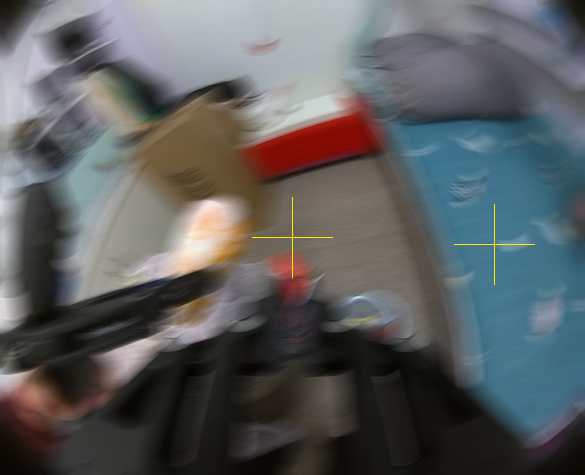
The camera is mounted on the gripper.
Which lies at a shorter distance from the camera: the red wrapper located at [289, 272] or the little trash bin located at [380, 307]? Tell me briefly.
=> It's the red wrapper.
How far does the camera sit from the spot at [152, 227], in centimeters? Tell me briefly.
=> 102.5 cm from the camera.
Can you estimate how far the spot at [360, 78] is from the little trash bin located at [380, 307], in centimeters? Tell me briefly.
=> They're about 127.6 cm apart.
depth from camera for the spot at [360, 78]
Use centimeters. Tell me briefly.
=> Around 113.8 cm.
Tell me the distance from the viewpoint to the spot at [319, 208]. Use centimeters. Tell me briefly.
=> Approximately 131.7 cm.
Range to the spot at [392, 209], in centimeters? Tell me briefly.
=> I'd estimate 113.3 cm.
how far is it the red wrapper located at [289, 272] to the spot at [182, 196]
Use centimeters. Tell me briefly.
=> They're about 120.8 cm apart.
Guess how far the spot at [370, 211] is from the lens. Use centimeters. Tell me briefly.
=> Roughly 117.6 cm from the viewpoint.
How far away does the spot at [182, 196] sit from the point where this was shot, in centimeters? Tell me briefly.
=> Somewhere near 114.0 cm.
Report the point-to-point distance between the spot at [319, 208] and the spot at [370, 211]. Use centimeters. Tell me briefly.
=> That's roughly 30.4 cm.
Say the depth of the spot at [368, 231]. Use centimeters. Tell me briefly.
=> Looks like 111.3 cm.
